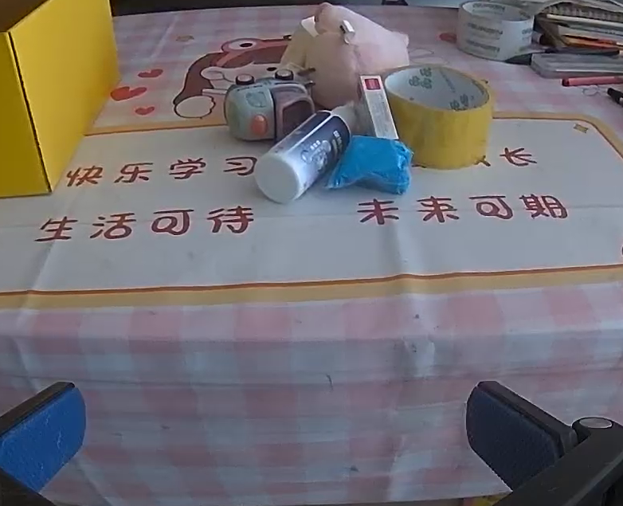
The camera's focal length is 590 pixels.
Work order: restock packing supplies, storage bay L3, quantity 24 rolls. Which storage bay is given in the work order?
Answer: Bay L3
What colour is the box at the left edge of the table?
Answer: The box is yellow.
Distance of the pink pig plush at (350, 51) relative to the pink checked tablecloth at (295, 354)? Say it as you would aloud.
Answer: twenty-four centimetres
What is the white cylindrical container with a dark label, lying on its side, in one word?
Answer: Bottle
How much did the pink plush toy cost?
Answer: The photo can't tell us what the plush toy cost.
